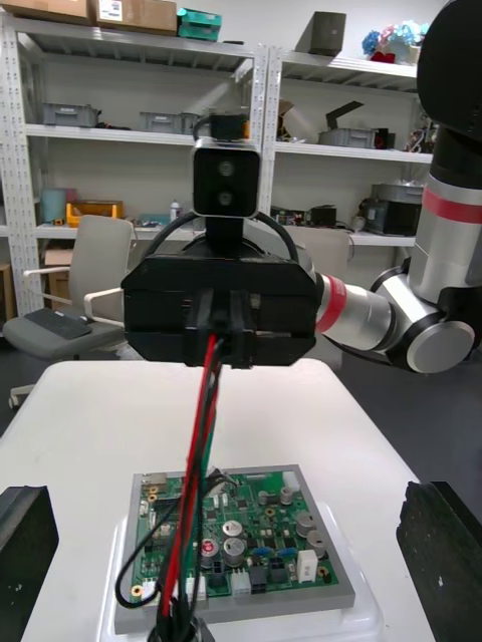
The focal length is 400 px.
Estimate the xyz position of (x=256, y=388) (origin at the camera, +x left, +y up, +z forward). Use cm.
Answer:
(-4.6, -16.9, 96.3)

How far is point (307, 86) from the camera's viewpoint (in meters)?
2.70

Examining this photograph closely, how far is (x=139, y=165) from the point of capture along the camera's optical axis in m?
2.69

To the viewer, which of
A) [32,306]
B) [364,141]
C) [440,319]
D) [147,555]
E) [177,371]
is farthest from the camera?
[364,141]

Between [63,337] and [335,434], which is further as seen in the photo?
[63,337]

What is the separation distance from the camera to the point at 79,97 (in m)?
2.44

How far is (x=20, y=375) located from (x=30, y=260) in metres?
0.70

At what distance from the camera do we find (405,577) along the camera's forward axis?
502 millimetres

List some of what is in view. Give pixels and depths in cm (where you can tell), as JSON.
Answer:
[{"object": "board", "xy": [261, 531], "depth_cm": 37.4}, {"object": "socket", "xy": [201, 589]}]

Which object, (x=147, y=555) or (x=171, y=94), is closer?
(x=147, y=555)

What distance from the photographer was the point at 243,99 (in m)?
2.57

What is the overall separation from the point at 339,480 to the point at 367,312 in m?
0.39

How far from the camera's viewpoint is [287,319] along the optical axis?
233mm

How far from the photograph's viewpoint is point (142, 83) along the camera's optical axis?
97.74 inches

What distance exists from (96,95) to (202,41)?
0.77 m

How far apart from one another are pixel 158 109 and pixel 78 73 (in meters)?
0.51

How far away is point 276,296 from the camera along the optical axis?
22.9 cm

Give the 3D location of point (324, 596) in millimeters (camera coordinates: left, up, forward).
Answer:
(-71, -227, 318)
